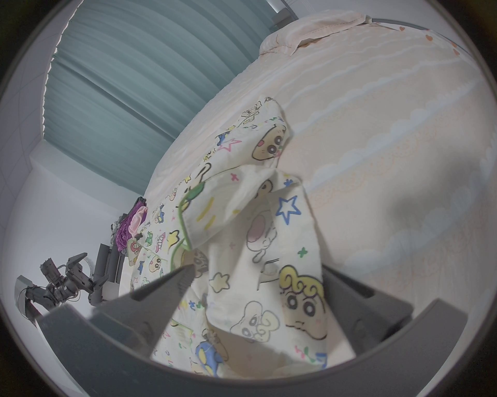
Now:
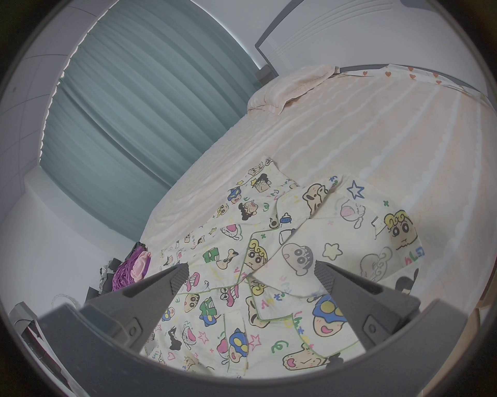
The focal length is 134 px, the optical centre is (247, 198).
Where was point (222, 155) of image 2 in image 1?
[222, 102]
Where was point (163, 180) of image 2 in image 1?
[168, 133]
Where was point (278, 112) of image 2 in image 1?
[291, 53]
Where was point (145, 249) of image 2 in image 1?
[144, 204]
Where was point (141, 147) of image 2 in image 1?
[143, 101]
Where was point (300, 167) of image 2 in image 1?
[302, 109]
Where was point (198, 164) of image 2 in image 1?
[200, 114]
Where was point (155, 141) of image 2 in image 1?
[157, 93]
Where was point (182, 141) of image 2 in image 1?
[186, 90]
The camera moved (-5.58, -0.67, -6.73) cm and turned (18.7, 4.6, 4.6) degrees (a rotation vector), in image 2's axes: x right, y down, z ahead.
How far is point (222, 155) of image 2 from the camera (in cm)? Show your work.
Same point in image 1: (222, 102)
Lens distortion: too large to triangulate
Depth by eye ≈ 68.5 cm
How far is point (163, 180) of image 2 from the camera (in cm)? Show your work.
Same point in image 1: (168, 133)
Lens distortion: too large to triangulate
Depth by eye ≈ 154.9 cm
